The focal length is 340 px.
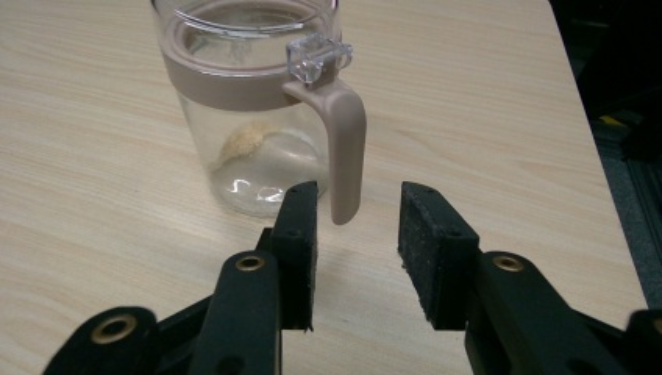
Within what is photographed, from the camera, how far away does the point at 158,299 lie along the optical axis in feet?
0.54

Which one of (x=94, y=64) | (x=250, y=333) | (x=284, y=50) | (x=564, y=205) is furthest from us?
(x=94, y=64)

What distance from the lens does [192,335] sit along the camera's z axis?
6.6 centimetres

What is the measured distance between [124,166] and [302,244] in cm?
19.8

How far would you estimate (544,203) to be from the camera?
8.40 inches

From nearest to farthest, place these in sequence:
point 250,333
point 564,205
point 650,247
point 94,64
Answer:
point 250,333, point 564,205, point 94,64, point 650,247

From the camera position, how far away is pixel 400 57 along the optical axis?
32.5cm

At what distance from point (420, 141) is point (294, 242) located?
0.638 ft

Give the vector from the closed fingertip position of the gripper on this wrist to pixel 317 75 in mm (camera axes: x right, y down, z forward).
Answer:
(-13, -45, 5)

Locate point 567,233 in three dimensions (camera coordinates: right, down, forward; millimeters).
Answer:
(140, 28, 200)

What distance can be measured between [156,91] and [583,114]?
34.9 centimetres

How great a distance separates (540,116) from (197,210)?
0.880 ft

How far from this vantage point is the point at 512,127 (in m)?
0.26

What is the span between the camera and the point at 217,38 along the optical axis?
0.12m

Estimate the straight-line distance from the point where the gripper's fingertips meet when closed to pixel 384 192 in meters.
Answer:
0.11

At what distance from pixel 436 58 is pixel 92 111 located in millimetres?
298

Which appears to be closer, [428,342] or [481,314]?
[481,314]

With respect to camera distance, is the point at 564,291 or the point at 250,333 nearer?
the point at 250,333

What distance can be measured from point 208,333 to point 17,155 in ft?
0.84

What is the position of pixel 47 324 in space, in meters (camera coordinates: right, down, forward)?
(-0.131, 0.063, 0.156)

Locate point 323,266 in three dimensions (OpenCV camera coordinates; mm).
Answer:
(-3, 42, 180)

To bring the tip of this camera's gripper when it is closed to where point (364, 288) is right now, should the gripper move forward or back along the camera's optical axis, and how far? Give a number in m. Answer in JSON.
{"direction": "forward", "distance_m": 0.061}

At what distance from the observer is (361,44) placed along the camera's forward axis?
33.9 cm

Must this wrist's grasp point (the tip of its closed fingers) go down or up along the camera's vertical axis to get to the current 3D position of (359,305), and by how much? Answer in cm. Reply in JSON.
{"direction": "down", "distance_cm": 5.2}

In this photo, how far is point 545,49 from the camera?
349 mm

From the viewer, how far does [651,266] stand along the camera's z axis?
34.10 inches

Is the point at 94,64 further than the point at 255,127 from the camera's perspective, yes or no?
Yes
